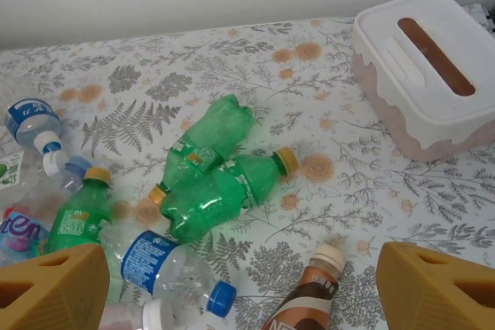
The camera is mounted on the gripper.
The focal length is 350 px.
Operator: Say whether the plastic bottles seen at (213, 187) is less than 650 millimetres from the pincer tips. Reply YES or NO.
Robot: YES
